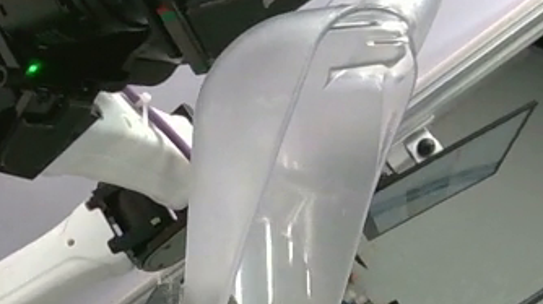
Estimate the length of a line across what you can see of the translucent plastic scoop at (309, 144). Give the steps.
Real size ≈ 4.9 cm
Edge pixels: (196, 107), (381, 168)
Size in pixels = √((381 - 196)² + (168 - 107)²) = 195 px
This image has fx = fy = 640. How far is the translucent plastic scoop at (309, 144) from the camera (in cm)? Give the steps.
Depth = focal length · real size / size in pixels = 640 · 4.9 / 195 = 16.1 cm
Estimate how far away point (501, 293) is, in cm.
306.9
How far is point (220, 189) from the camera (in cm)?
14.4
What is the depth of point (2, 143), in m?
0.32
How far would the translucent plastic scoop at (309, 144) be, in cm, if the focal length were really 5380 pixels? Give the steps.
Depth = focal length · real size / size in pixels = 5380 · 4.9 / 195 = 135.2 cm
